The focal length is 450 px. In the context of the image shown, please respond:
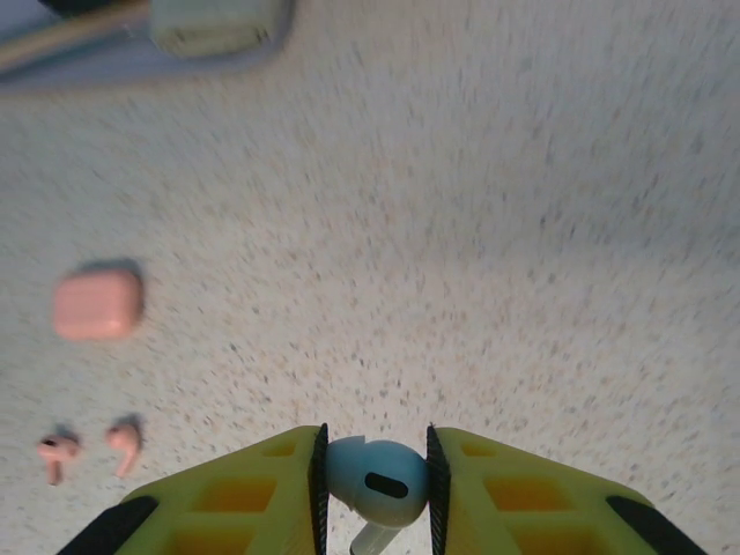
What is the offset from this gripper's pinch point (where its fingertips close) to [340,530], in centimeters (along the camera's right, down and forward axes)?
(-1.8, 10.0, 15.1)

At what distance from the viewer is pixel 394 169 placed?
0.273 m

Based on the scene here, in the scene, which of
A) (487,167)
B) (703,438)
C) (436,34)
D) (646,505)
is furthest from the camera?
(436,34)

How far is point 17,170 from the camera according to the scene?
344 millimetres

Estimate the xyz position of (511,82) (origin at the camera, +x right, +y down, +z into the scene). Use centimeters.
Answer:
(8.2, -11.8, 26.5)

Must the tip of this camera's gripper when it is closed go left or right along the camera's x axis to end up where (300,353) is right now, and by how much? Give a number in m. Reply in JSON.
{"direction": "left", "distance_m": 0.044}

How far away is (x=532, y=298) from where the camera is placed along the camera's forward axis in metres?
0.242

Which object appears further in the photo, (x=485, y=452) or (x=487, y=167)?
(x=487, y=167)

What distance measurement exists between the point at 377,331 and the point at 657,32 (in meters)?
0.229

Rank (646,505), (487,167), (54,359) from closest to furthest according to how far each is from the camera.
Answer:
(646,505) → (487,167) → (54,359)

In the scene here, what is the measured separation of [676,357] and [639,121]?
0.416 feet

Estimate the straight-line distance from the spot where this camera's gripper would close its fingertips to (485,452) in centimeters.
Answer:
2.5

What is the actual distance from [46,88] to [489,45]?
0.334m

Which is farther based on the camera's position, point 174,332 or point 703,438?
point 174,332

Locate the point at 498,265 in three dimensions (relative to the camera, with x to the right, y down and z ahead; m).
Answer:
(0.070, -0.009, 0.249)

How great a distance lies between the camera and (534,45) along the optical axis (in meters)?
0.266

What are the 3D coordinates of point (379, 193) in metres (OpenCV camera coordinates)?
(0.005, -0.053, 0.272)

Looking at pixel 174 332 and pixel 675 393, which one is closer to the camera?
pixel 675 393

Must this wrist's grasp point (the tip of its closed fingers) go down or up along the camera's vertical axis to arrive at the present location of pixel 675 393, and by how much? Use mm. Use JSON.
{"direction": "down", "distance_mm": 20}

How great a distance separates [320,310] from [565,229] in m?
0.144

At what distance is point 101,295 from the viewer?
283 mm

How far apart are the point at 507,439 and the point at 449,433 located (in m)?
0.167

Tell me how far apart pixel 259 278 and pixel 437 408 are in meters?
0.132

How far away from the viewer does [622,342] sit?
0.228m

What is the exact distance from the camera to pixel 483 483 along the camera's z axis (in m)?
0.068

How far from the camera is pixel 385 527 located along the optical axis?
86 millimetres

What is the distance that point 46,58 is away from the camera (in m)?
0.348
